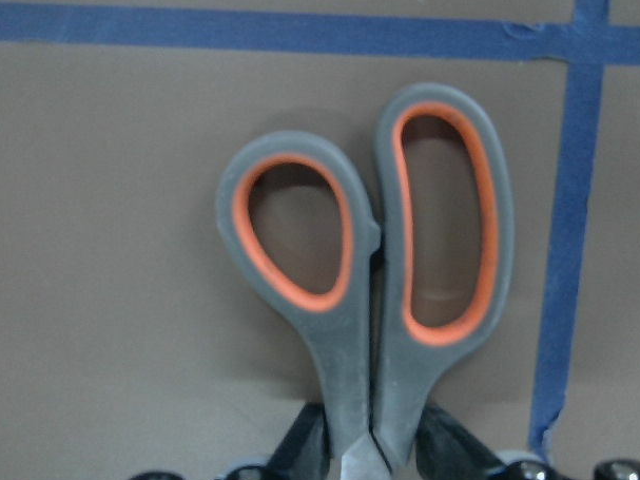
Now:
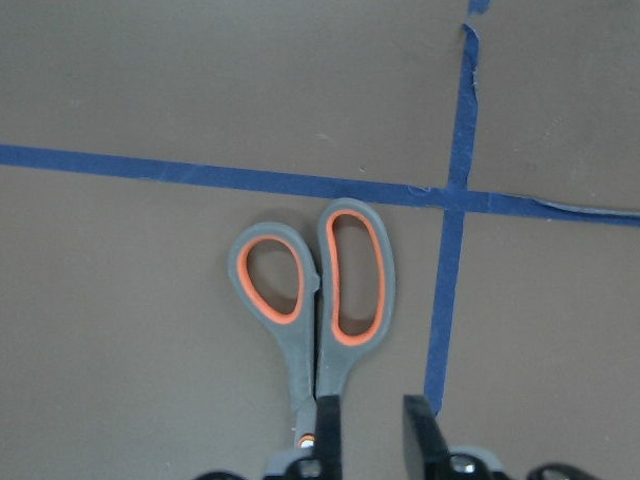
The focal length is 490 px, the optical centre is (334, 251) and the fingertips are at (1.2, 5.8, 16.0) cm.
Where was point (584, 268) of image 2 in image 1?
out of view
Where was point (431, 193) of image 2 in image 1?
[545, 34]
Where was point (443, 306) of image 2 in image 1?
[567, 236]
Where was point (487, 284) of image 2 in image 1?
out of view
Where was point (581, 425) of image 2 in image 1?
out of view
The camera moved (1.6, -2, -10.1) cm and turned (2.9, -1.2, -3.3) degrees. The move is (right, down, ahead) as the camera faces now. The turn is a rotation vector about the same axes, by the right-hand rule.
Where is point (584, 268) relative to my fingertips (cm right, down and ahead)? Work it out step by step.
In image 1: out of view, so can't triangulate
Depth ≈ 23.2 cm
Right of the camera = (x - centre x) * depth / focal length = (584 - 334) * 23.2 / 490 = 11.8 cm
Down from the camera = (y - centre y) * depth / focal length = (268 - 251) * 23.2 / 490 = 0.8 cm
From the fingertips = (right, down, depth) - fingertips = (11.8, 0.8, 23.2) - (1.2, 5.8, 16.0) = (10.6, -5.0, 7.2) cm
Between the fingers? no
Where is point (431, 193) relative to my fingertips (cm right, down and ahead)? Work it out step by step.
In image 1: (545, 34)
Lens distortion: small
With the camera's turn undone = (545, 34) rotated by (-2.9, 1.2, 3.3) degrees = (564, 74)
Parallax in x = 564 - 431 = 133 px
Pixels from centre = 564 - 334 = 230 px
Depth = (focal length * move right - pixels from centre * move ahead) / parallax = (490 * 1.6 - 230 * (-10.1)) / 133 = (784 - (-2323)) / 133 = 3107 / 133 = 23.4 cm
Right of the camera = (x - centre x) * depth / focal length = (431 - 334) * 23.4 / 490 = 4.6 cm
Down from the camera = (y - centre y) * depth / focal length = (193 - 251) * 23.4 / 490 = -2.8 cm
From the fingertips = (right, down, depth) - fingertips = (4.6, -2.8, 23.4) - (1.2, 5.8, 16.0) = (3.4, -8.6, 7.4) cm
Between the fingers? no
